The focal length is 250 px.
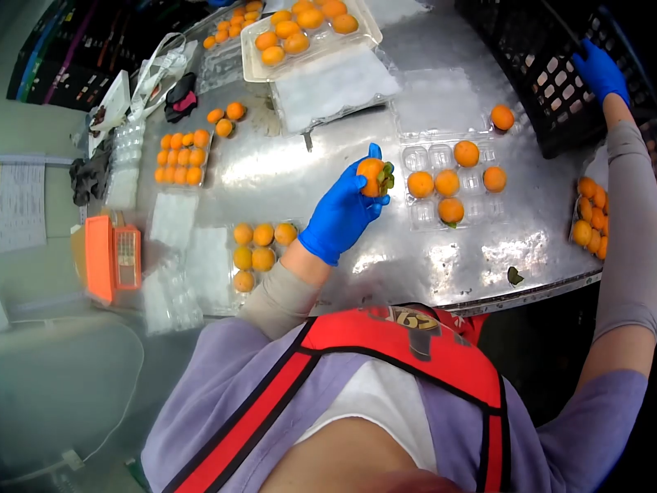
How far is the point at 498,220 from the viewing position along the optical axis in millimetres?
425

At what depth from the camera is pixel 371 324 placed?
9.86 inches

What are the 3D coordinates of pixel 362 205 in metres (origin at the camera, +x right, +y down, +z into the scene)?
(0.049, -0.058, 0.361)

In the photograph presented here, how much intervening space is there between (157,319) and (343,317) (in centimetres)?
66.3

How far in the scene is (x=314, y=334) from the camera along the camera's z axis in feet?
0.780

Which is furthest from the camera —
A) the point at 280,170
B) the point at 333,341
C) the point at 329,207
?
the point at 280,170

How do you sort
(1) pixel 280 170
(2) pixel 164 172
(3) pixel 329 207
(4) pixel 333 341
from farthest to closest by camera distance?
(2) pixel 164 172 → (1) pixel 280 170 → (3) pixel 329 207 → (4) pixel 333 341

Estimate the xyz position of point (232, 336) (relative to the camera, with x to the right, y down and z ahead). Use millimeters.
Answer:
(-113, 110, 276)

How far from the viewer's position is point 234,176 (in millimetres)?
566

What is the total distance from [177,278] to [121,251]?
29.6 cm

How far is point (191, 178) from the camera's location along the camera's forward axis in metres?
0.566

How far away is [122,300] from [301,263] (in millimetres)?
920

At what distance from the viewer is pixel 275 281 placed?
13.74 inches

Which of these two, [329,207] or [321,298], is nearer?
[329,207]

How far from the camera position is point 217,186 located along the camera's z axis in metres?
0.580

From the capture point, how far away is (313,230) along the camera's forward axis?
0.332m

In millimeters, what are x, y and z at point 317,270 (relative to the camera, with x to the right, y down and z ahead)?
(-15, 33, 340)

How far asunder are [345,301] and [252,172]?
14.16 inches

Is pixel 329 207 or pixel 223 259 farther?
pixel 223 259

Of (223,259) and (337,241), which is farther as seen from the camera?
(223,259)

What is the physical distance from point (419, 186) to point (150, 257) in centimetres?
77.1

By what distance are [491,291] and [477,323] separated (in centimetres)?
7.3

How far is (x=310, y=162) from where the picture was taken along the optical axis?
0.523 meters
